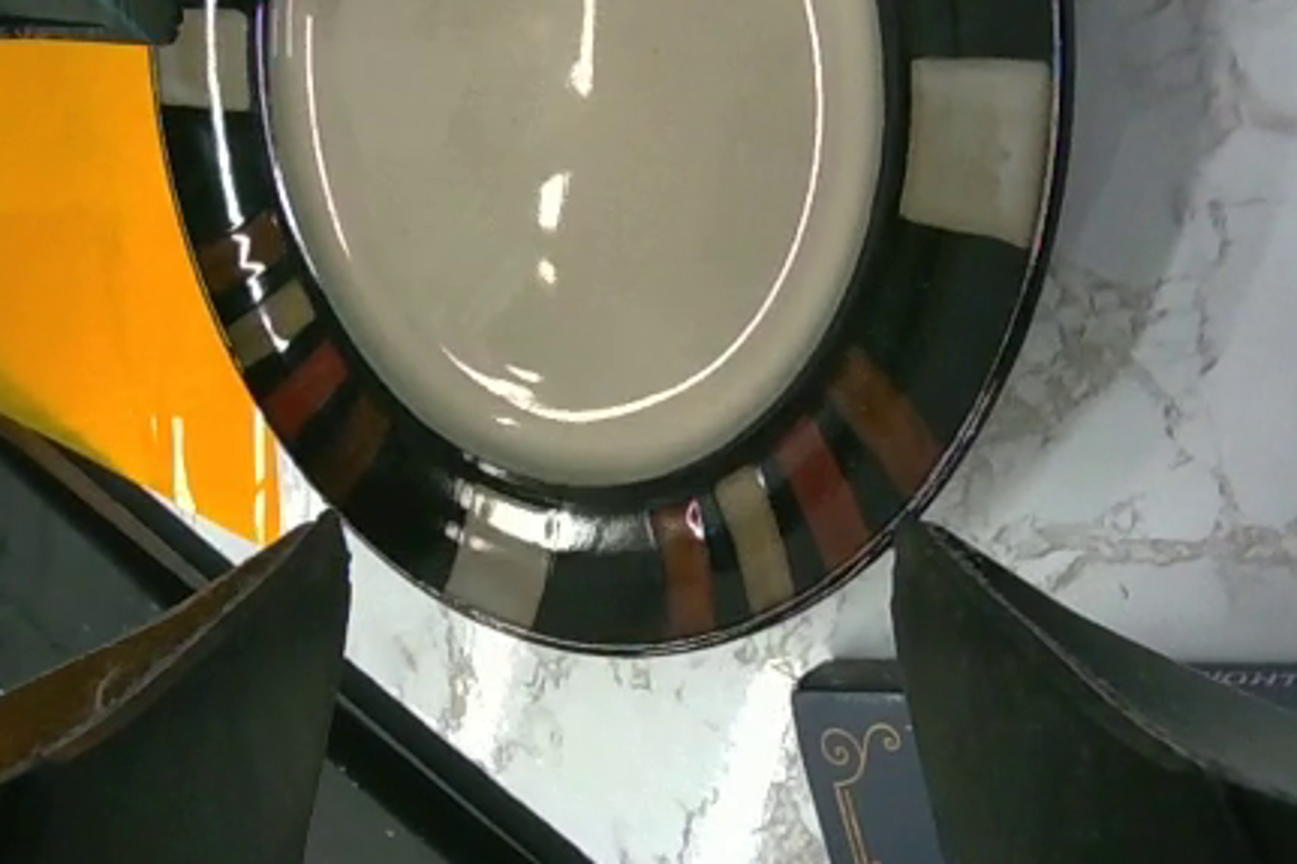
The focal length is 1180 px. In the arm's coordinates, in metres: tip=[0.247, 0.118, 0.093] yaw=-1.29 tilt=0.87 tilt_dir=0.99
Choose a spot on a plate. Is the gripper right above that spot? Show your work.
Plate: at (612, 82)
Where the gripper would land: (855, 434)
Offset right in the picture ≈ -0.062 m
Offset up in the picture ≈ 0.058 m
Picture right, in the arm's axes = (cos(yaw), sin(yaw)) = (cos(-1.29), sin(-1.29)) = (0.277, -0.961)
Picture up, in the arm's axes = (-sin(yaw), cos(yaw)) = (0.961, 0.277)
Move = offset right × picture right + offset up × picture up = -0.062 × (0.277, -0.961) + 0.058 × (0.961, 0.277) = (0.039, 0.076) m
Goal = tip + move = (0.247, 0.118) + (0.039, 0.076) = (0.286, 0.194) m
Length of the move = √(0.039² + 0.076²) = 0.085 m
Lined up (within 0.02 m)? 0.085 ≥ 0.02, so no
